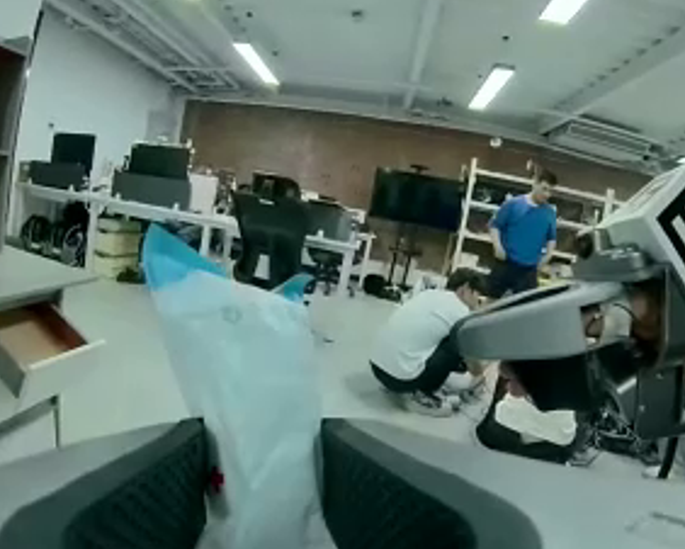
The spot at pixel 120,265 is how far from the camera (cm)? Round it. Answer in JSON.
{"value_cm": 310}
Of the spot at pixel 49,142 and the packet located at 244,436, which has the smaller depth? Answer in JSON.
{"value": "packet located at 244,436"}
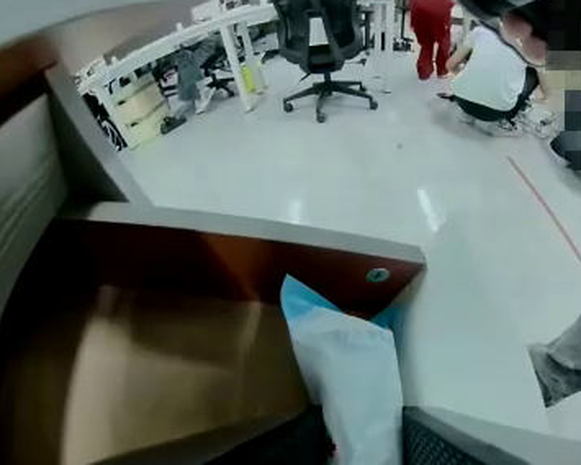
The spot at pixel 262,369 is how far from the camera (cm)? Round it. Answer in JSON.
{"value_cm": 11}
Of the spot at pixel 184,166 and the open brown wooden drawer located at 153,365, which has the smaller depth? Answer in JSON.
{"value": "open brown wooden drawer located at 153,365"}
